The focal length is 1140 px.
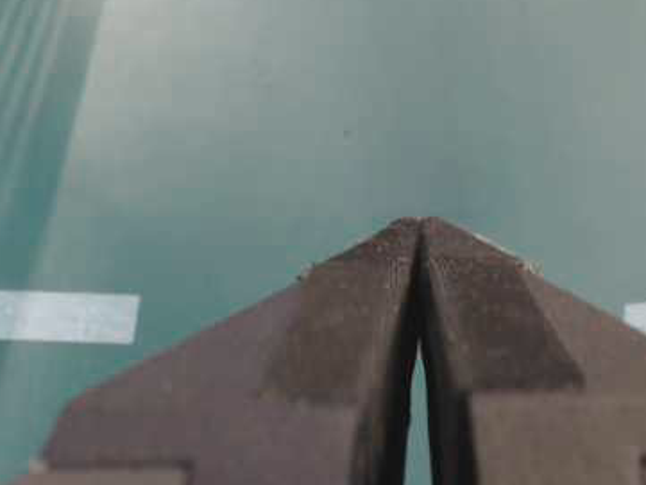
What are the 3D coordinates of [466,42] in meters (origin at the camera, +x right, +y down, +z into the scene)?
(0.053, -0.075, 0.419)

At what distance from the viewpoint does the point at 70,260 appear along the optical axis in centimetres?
34.0

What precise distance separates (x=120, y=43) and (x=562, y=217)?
16.9 cm

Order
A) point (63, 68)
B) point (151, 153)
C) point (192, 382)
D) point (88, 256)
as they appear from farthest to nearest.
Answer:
1. point (63, 68)
2. point (151, 153)
3. point (88, 256)
4. point (192, 382)

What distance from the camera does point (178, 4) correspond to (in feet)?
1.399

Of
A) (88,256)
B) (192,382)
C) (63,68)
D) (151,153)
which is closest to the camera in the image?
(192,382)

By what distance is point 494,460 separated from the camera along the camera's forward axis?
0.076 metres

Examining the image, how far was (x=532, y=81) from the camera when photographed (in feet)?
1.330

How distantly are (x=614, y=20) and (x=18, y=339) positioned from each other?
25.3cm

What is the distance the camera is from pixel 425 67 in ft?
1.339

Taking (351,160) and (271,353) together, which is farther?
(351,160)

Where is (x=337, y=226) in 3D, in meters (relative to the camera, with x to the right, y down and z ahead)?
(0.004, -0.005, 0.354)

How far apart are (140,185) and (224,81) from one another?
5.7 cm

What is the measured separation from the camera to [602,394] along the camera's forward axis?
0.081m

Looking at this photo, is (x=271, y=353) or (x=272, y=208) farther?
(x=272, y=208)

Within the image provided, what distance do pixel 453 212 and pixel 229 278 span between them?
7.5 centimetres

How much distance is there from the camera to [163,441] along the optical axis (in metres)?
0.078

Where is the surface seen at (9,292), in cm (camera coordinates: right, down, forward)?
(-9.0, 1.4, 33.1)

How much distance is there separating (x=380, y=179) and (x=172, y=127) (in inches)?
2.82

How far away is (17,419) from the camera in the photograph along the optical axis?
303mm

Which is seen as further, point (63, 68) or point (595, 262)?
point (63, 68)

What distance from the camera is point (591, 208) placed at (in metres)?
0.363
